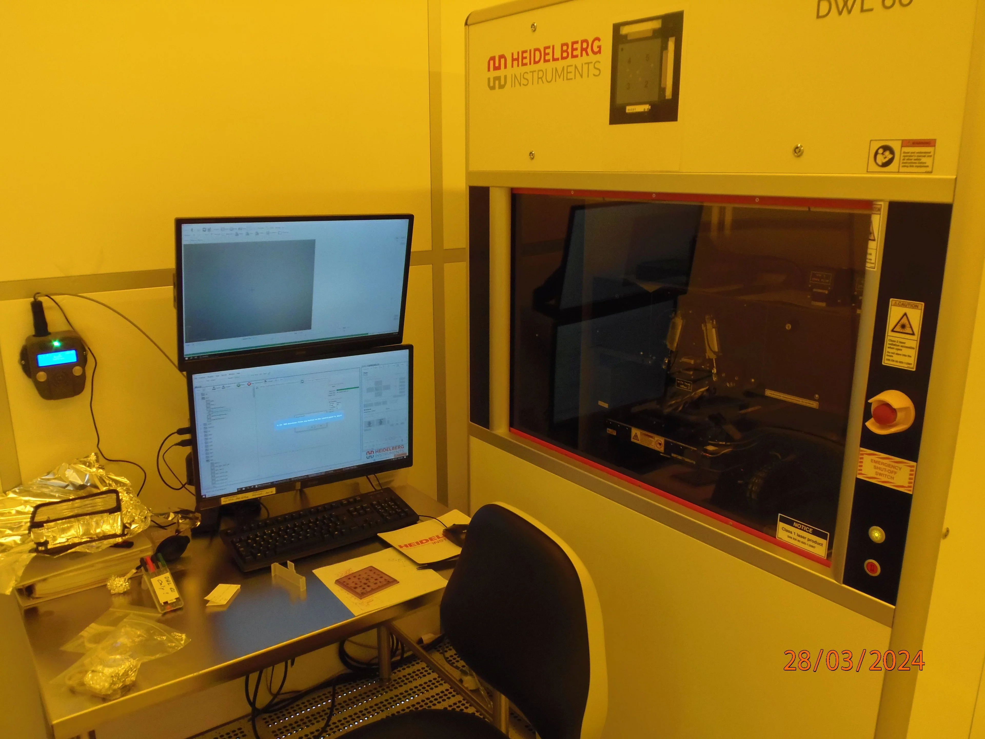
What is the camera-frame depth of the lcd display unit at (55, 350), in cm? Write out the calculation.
Edge pixels: (40, 299), (40, 395)
Real size across the view ≈ 20.2 cm
Size in the image = 395 − 299 = 96 px
Focal length ≈ 740 px
Depth = focal length × real size ÷ size in the image = 740 × 20.2 ÷ 96 = 155.7 cm
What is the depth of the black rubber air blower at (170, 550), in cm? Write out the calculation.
Edge pixels: (187, 535), (165, 561)
Real size across the view ≈ 7.9 cm
Size in the image = √((187 − 165)² + (561 − 535)²) = 34 px
Depth = focal length × real size ÷ size in the image = 740 × 7.9 ÷ 34 = 171.9 cm
